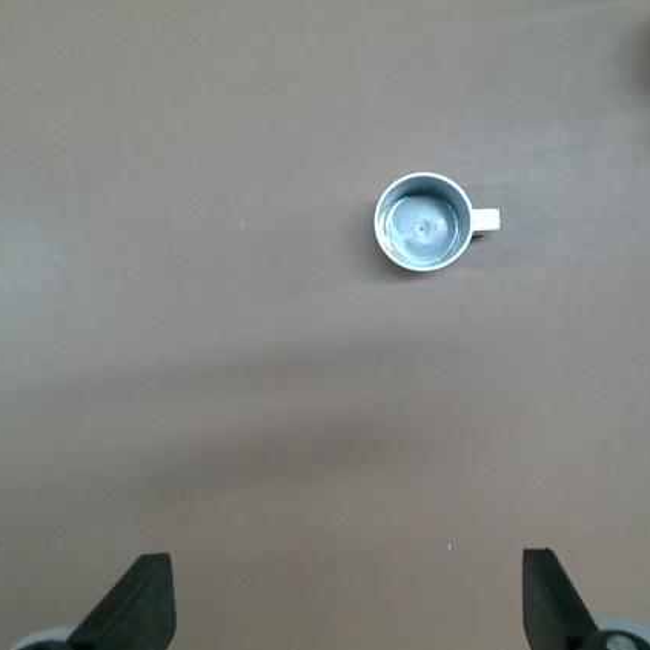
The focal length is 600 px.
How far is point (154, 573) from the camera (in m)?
0.138
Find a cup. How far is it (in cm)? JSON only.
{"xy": [427, 222], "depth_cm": 58.3}
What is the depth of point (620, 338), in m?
0.596
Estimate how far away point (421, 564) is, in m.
0.637
